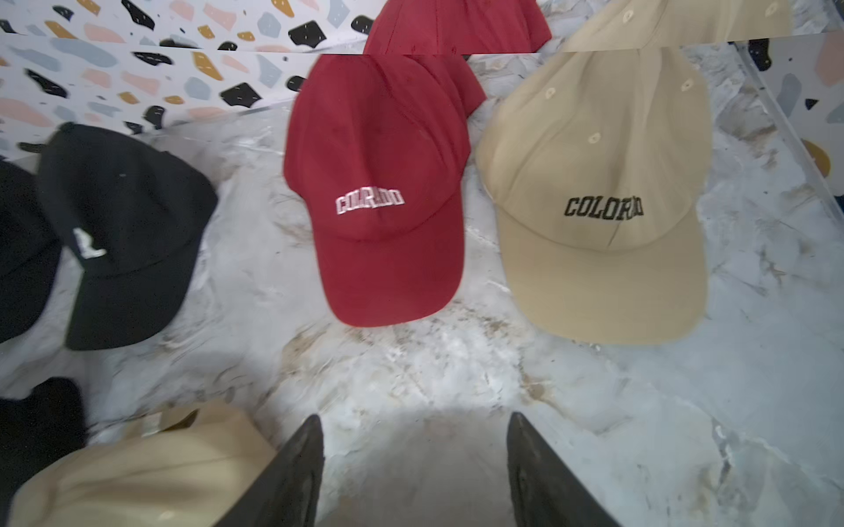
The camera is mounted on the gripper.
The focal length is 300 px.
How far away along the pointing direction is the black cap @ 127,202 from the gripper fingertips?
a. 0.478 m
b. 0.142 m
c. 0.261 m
c.
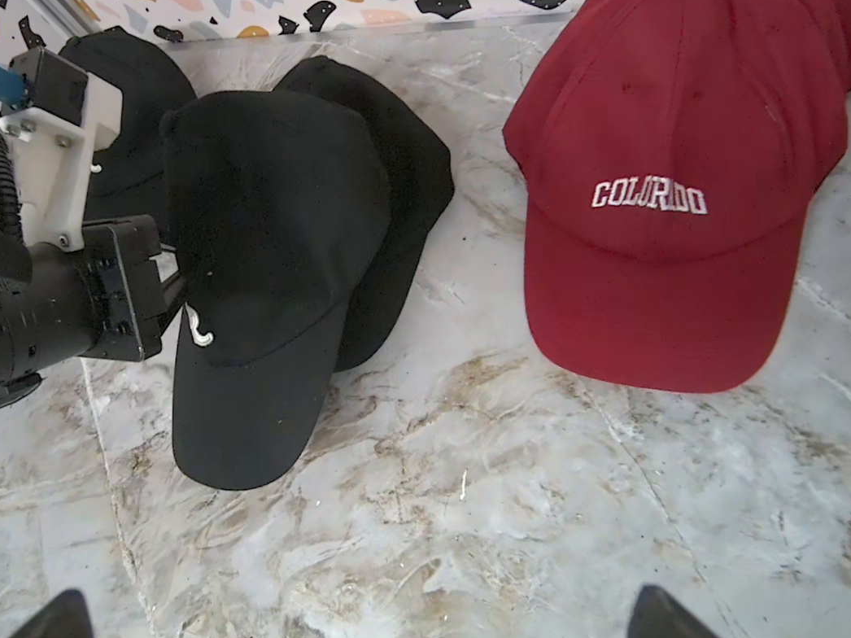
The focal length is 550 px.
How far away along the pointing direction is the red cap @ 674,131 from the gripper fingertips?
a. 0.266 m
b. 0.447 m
a.
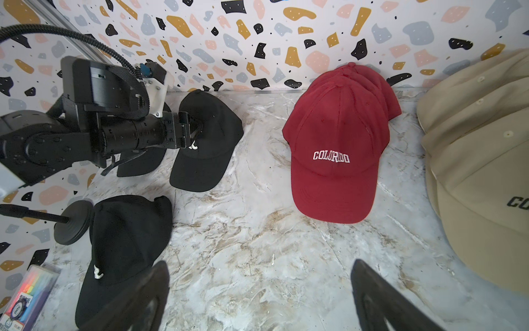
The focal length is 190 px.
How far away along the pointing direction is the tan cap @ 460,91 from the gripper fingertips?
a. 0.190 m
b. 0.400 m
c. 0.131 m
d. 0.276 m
d.
